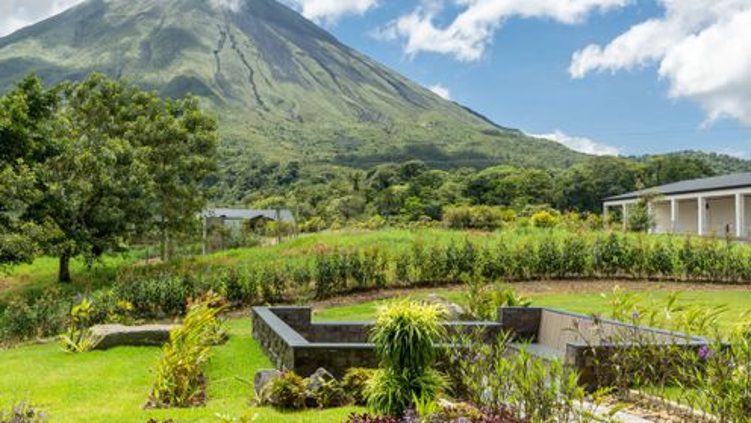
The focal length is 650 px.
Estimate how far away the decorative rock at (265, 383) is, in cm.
615.6
